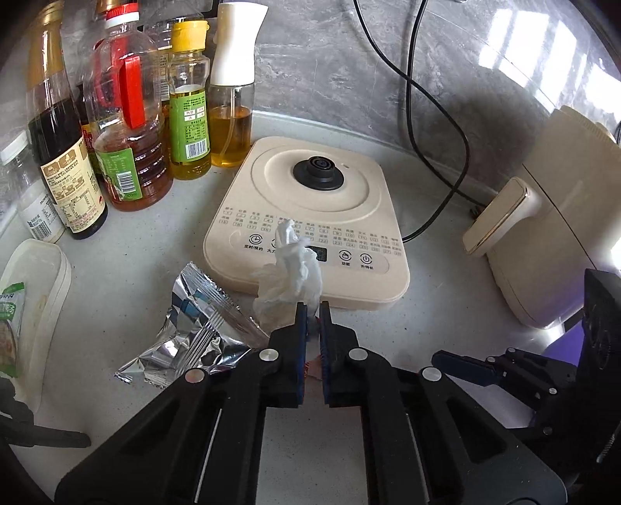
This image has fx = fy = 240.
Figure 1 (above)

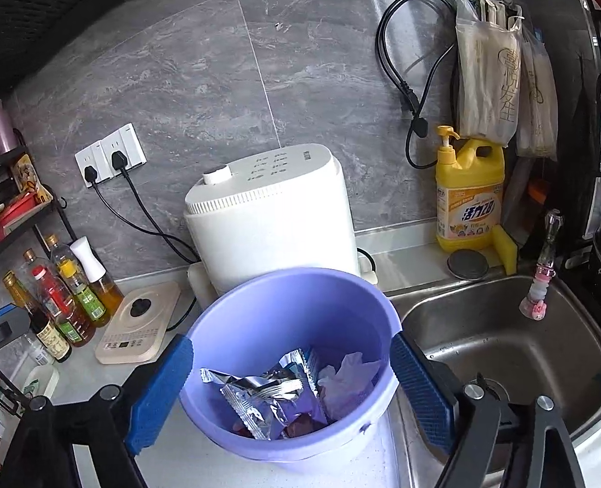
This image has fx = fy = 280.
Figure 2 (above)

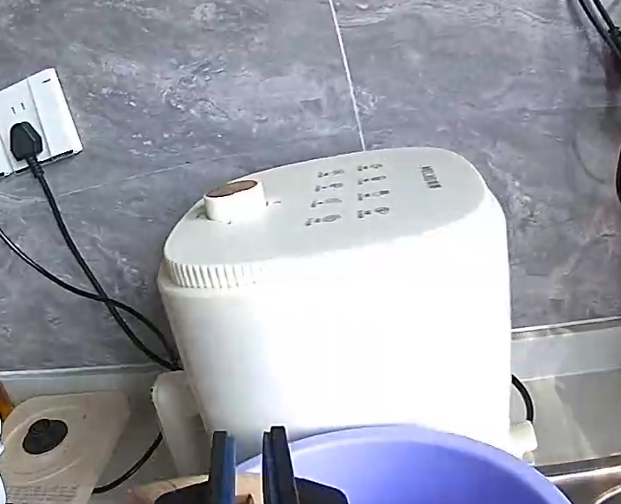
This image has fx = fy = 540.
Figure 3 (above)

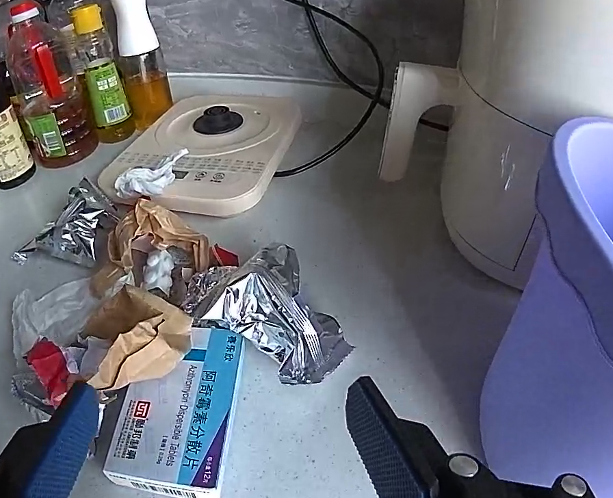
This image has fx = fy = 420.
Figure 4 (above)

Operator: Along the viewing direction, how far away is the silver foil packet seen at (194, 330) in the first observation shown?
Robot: It's 11.2 cm away.
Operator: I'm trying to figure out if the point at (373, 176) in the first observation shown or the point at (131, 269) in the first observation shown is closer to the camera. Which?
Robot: Pretty sure it's the point at (131, 269) in the first observation shown.
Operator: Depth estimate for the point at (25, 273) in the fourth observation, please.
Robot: 31.1 cm, roughly.
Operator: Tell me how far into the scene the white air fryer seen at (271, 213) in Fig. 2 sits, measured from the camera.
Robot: The depth is 28.1 cm.
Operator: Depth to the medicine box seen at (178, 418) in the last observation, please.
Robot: I'd estimate 20.4 cm.
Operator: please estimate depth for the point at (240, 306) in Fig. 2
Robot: About 28.8 cm.
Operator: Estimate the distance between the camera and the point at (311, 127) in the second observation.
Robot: Maybe 45.3 cm.
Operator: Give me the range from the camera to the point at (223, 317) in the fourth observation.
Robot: I'd estimate 23.4 cm.
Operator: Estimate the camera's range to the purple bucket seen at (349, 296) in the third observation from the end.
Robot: That's 26.9 cm.
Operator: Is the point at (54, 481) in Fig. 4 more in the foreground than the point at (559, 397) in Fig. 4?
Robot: yes
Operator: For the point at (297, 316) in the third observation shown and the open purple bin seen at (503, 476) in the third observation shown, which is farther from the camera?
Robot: It would be the point at (297, 316) in the third observation shown.
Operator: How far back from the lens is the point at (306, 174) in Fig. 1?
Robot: I'd say 23.8 cm.
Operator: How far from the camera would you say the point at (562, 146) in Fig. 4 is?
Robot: Roughly 14.4 cm from the viewpoint.
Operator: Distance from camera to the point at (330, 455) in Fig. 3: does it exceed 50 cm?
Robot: no
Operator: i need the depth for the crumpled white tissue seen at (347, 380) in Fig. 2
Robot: The crumpled white tissue seen at (347, 380) in Fig. 2 sits about 24.8 cm away.
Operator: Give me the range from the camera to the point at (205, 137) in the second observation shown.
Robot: The point at (205, 137) in the second observation shown sits about 45.7 cm away.
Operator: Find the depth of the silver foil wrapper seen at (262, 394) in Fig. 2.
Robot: About 19.8 cm from the camera.
